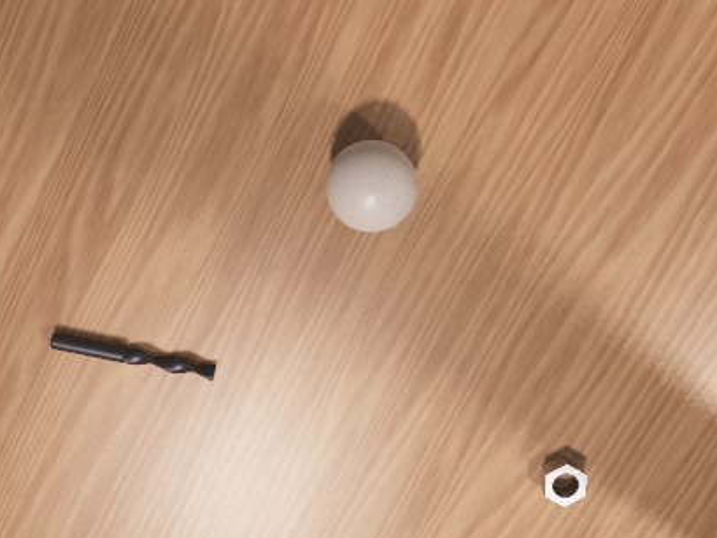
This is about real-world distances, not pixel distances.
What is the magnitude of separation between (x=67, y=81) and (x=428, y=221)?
0.570 feet

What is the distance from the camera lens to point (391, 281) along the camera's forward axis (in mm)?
449

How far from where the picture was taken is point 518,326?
1.497 ft

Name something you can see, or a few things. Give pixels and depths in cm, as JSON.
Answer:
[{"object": "nut", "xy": [567, 491], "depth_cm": 47.3}, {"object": "ball", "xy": [372, 186], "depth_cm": 39.7}]

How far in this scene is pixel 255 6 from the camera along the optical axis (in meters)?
0.415

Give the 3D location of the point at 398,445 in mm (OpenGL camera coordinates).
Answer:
(19, -86, -469)

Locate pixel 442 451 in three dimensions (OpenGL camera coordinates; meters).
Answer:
(0.041, -0.089, -0.471)

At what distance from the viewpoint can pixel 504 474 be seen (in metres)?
0.475

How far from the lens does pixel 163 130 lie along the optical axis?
0.427m

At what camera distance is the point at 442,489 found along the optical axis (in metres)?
0.476

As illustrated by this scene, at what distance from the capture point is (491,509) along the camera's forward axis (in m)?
0.479

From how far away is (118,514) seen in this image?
1.552 feet
